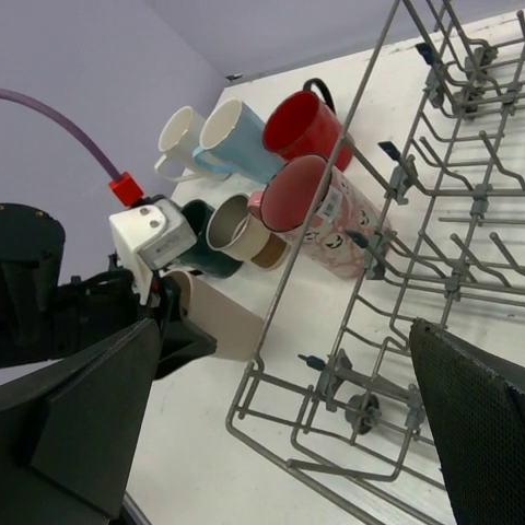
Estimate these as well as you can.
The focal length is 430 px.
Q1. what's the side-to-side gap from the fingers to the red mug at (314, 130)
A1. 3.4 cm right, roughly.

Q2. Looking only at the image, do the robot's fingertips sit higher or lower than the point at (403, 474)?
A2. In the image, the robot's fingertips appear higher than the point at (403, 474).

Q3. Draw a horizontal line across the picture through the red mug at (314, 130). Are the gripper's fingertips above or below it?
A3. In the picture, the gripper's fingertips are below the red mug at (314, 130).

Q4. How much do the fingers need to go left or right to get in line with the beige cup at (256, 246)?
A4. 3.4 cm left, roughly.

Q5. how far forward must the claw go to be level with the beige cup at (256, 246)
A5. 27.1 cm or so.

